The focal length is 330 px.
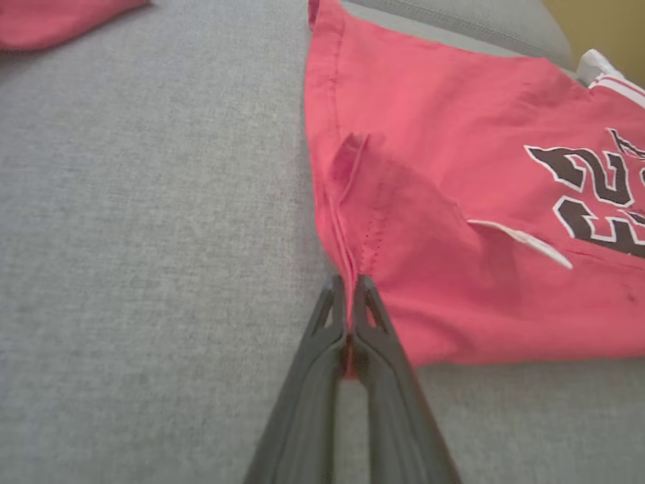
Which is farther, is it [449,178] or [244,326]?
[449,178]

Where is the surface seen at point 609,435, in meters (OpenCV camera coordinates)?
(0.122, 0.083, 0.122)

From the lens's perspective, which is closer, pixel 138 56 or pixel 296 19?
pixel 138 56

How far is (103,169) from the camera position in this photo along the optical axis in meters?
0.139

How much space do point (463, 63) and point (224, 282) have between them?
0.786 ft

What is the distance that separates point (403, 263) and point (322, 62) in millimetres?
149

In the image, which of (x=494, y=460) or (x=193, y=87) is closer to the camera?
(x=494, y=460)

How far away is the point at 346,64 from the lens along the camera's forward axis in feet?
0.690

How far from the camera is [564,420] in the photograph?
12.2 centimetres

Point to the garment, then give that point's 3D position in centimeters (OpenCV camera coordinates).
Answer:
(429, 221), at (3.7, -0.7, 11.2)

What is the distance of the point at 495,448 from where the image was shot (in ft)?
0.370

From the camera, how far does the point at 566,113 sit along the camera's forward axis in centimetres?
23.6

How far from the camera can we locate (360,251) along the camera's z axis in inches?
4.45

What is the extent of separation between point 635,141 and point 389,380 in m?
0.307

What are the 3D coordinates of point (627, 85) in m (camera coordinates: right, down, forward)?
(0.281, -0.146, 0.275)

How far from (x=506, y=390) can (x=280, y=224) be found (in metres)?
0.115

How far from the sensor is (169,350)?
0.360 ft

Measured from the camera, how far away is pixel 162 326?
11.3cm
